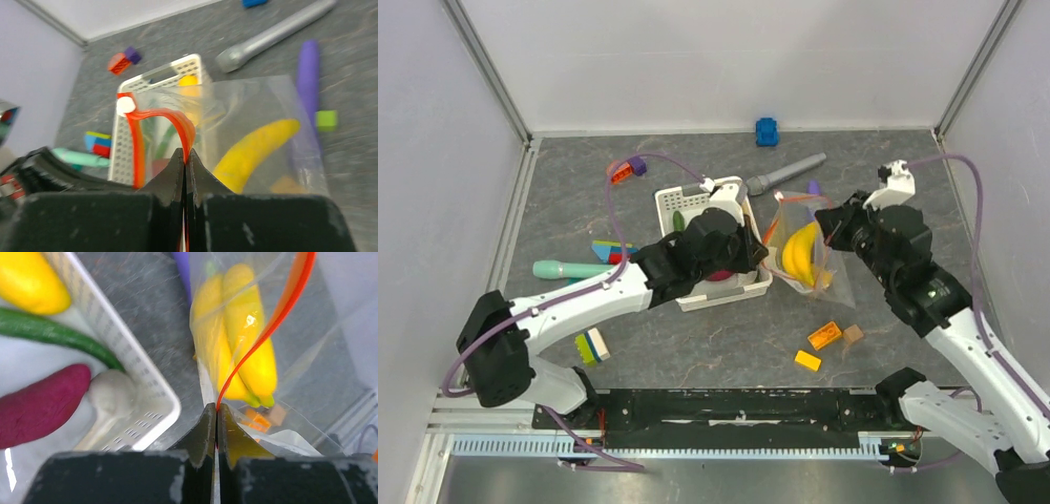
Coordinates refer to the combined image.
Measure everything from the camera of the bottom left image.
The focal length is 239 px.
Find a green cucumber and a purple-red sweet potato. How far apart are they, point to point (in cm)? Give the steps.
Green cucumber: pixel (44, 334), depth ≈ 24.2 cm
Purple-red sweet potato: pixel (35, 406), depth ≈ 21.6 cm
Gap in the image plane ≈ 7.2 cm
Depth gap = 24.2 - 21.6 = 2.6 cm
Distance = sqrt(gap in the image plane^2 + depth gap^2) = sqrt(7.2^2 + 2.6^2) = 7.7 cm
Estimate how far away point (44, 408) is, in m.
0.220
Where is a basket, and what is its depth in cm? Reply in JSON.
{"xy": [143, 390], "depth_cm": 29.2}
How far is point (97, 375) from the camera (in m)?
0.267
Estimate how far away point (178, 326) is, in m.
0.352
